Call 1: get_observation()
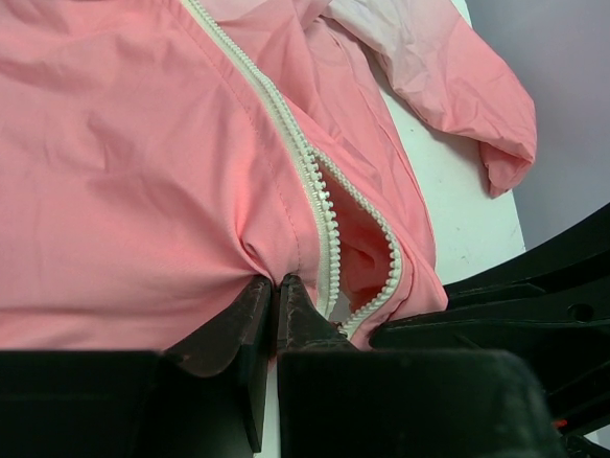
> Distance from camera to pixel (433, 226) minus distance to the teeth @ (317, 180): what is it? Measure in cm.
36cm
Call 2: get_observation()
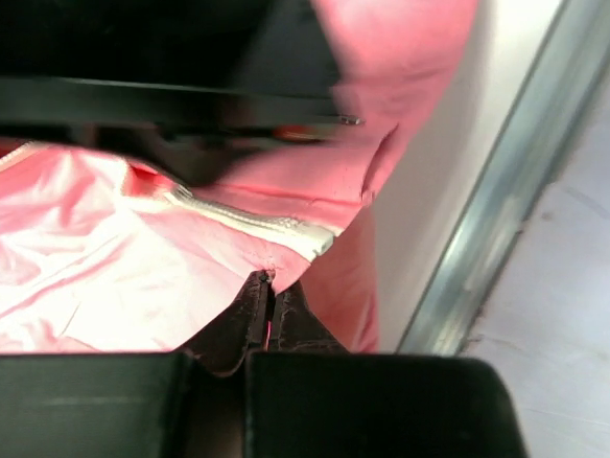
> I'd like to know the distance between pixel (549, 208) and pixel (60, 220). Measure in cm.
36cm
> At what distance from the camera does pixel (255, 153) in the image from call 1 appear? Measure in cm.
17cm
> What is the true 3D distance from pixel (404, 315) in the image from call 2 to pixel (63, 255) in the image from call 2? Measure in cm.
27cm
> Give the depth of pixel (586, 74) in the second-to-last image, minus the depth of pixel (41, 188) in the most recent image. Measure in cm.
27cm
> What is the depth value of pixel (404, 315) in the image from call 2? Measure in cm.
31cm
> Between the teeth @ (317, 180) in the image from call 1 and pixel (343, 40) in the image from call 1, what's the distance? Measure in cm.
35cm
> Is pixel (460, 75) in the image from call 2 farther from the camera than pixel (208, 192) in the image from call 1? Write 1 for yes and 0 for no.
1
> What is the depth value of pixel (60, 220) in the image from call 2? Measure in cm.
31cm
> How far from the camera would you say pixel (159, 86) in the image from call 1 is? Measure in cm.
20cm
